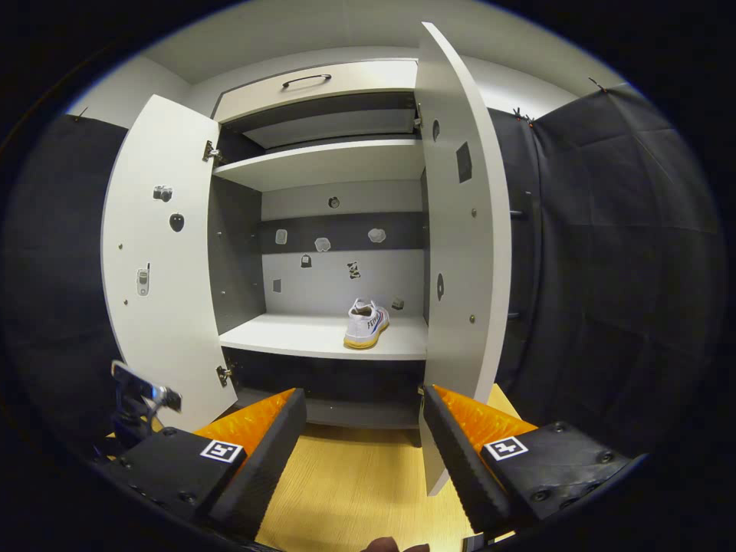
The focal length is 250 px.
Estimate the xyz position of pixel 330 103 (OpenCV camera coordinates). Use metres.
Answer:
(-0.082, -0.445, 0.418)

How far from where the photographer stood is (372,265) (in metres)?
0.705

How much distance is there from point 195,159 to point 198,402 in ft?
1.907

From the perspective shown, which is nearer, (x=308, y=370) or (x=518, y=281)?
(x=308, y=370)

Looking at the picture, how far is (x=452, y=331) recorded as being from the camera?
0.838 ft

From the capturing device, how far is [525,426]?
0.072m

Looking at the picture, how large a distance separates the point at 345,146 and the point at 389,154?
0.097 meters

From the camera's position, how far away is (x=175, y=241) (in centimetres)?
34.9

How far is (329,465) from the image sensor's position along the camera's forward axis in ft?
1.307

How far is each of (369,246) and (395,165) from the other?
0.276 metres

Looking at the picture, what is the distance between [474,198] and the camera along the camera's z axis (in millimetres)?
181

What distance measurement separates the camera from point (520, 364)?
38.47 inches

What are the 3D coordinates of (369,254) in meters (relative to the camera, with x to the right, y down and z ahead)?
(0.004, -0.071, 0.703)

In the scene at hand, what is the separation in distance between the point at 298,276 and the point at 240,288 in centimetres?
19.1

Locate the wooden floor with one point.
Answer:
(353, 491)

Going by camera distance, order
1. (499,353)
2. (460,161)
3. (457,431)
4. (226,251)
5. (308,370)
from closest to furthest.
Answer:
(457,431), (499,353), (460,161), (226,251), (308,370)

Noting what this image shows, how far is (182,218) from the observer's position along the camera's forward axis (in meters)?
0.359

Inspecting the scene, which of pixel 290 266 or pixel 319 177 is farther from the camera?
pixel 290 266
